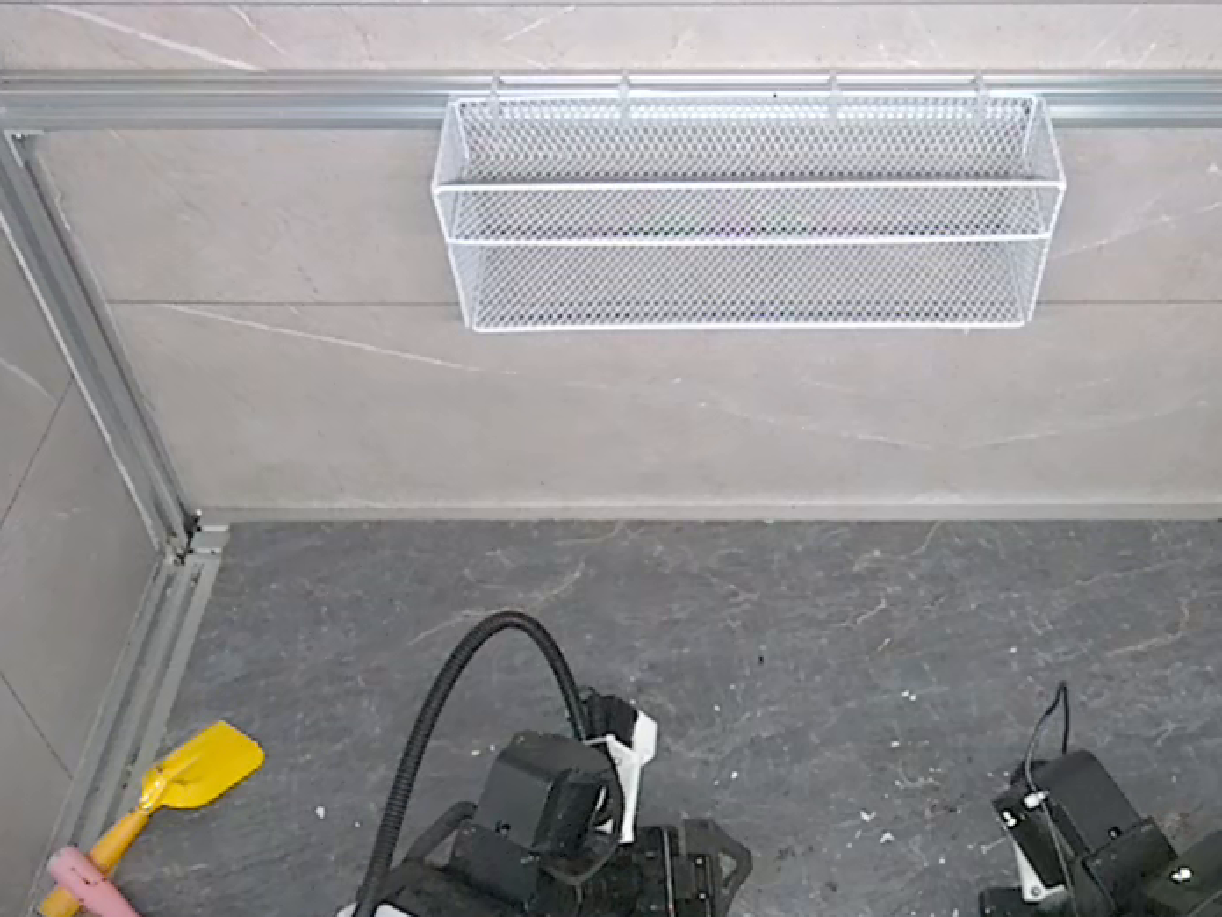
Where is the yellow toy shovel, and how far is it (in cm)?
(223, 754), 105.5 cm
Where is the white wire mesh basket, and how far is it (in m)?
(545, 232), 0.956 m
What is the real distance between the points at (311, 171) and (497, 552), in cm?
37.1
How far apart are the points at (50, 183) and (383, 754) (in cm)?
51.9
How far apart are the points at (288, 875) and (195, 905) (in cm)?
7.0
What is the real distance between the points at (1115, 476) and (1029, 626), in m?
0.205
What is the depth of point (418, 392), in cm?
115.5
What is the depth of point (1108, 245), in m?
1.049
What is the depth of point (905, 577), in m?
1.191
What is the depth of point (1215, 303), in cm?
109.2
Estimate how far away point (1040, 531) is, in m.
1.219
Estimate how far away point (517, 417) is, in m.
1.188
